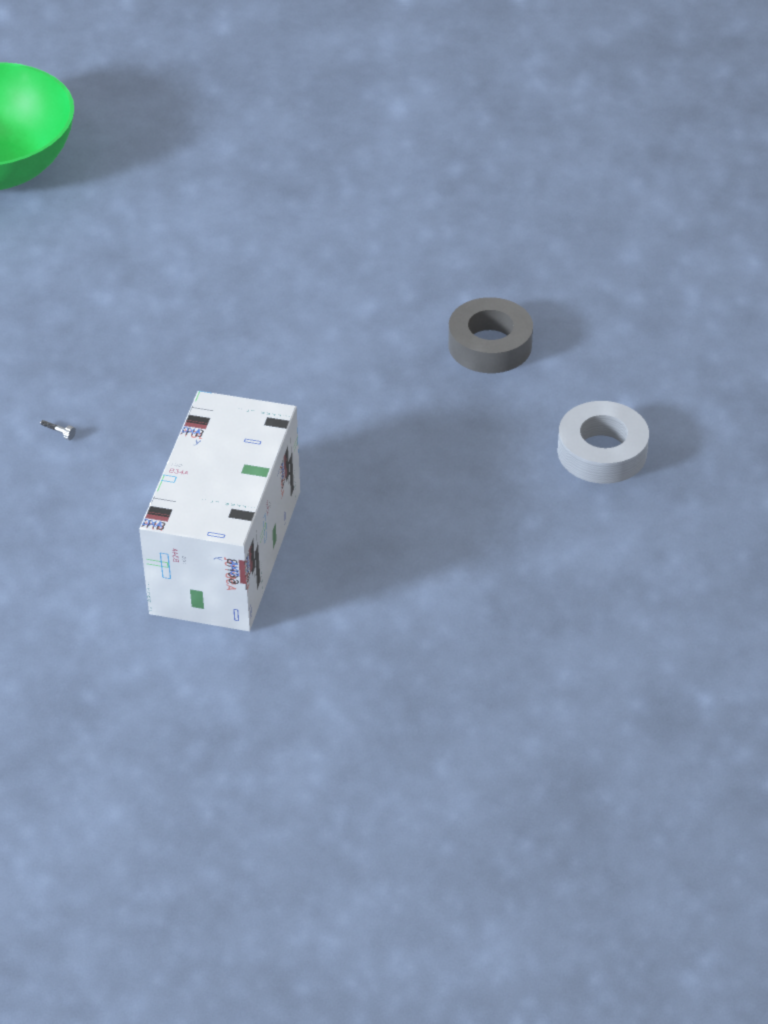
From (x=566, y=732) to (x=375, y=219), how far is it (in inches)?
19.79

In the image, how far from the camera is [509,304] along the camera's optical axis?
1605 millimetres

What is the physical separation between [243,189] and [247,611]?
0.447 metres

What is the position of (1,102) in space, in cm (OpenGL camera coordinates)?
(-29.7, 31.8, -177.1)

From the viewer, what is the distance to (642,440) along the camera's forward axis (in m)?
1.509

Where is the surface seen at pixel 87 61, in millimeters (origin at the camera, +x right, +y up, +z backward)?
(-240, 365, -1847)

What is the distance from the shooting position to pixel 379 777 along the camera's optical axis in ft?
4.391

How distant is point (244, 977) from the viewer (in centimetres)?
124.3

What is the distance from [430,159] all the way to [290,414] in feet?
1.275

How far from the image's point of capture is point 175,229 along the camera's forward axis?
5.562 feet

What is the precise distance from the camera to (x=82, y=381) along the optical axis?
1.579 metres

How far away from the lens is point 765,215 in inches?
67.10

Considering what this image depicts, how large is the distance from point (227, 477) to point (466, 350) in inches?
9.81

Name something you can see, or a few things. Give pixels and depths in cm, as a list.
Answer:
- box (221,510): 138.2 cm

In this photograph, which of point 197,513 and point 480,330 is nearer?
point 197,513

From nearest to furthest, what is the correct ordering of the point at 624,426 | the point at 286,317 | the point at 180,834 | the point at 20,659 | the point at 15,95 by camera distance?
the point at 180,834, the point at 20,659, the point at 624,426, the point at 286,317, the point at 15,95

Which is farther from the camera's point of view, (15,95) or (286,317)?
(15,95)

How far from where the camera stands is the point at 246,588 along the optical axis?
54.67 inches
